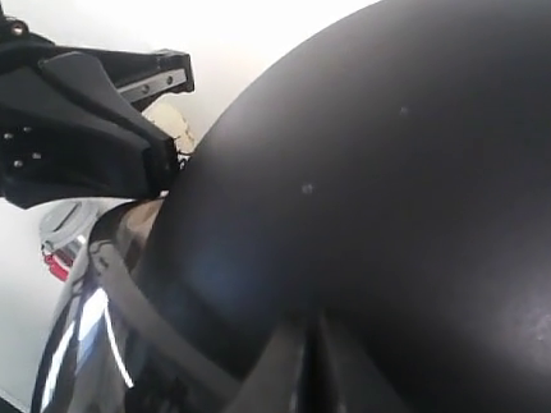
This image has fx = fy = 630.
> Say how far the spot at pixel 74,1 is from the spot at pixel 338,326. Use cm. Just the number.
81.5
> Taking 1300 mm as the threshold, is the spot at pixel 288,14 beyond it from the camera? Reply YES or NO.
NO
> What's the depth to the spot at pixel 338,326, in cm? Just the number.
11.1
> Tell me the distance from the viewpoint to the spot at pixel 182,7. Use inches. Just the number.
34.0
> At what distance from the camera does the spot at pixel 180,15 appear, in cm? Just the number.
87.2
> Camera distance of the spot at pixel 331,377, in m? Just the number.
0.093
